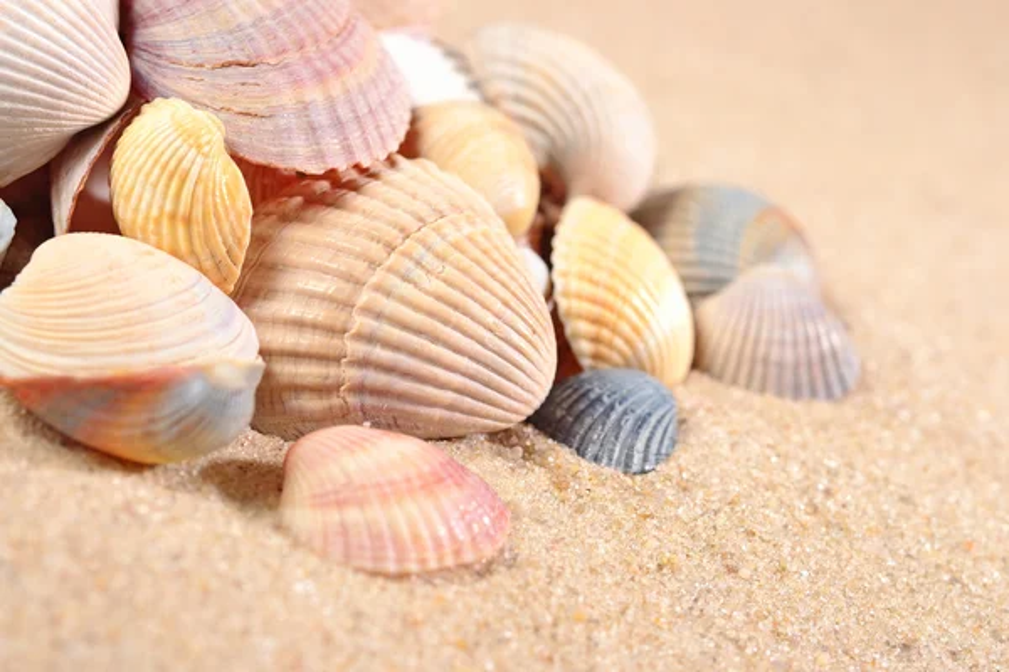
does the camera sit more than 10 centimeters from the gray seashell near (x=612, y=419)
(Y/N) Y
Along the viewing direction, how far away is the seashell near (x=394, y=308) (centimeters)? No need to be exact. About 21 centimeters.
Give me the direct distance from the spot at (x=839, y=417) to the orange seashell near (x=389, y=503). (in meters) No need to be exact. approx 0.10 meters
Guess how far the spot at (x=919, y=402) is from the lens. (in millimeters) It's roughly 277 millimeters from the lens.
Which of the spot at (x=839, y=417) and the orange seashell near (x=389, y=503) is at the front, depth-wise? The orange seashell near (x=389, y=503) is nearer.
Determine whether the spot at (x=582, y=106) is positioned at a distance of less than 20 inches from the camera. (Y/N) Y
